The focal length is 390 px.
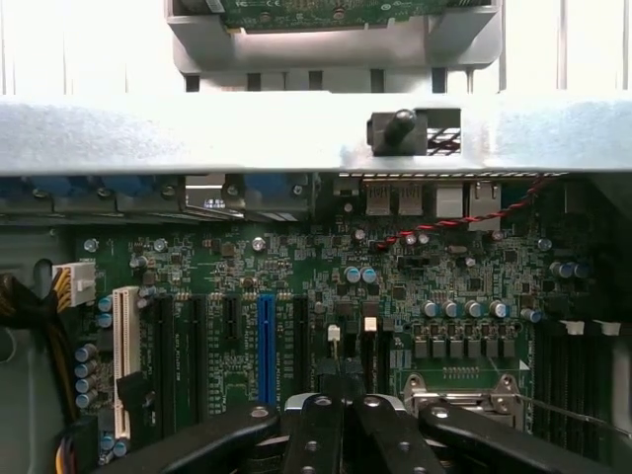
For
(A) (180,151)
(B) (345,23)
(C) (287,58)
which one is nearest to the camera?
(A) (180,151)

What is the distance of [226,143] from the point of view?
0.080 metres

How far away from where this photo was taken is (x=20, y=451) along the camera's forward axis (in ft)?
0.652

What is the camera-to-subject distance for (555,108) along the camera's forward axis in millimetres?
81

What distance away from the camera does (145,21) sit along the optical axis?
0.244m

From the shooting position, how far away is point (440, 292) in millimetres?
231

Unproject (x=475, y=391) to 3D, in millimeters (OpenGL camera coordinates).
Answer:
(96, -89, -230)

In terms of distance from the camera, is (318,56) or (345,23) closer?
(345,23)

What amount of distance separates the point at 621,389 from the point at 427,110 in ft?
0.810

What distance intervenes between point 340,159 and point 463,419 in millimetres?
68

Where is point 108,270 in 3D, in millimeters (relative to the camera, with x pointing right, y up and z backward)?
(-124, -17, -231)

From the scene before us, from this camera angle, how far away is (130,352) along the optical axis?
220 mm

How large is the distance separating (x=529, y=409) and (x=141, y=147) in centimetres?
25.6

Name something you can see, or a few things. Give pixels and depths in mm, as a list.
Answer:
- motherboard [453, 271]: 231 mm
- processor socket [464, 396]: 227 mm

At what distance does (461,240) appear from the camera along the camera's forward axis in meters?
0.231

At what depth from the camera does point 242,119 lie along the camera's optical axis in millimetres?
80

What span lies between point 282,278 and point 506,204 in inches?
5.44

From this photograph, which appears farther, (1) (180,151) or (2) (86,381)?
(2) (86,381)
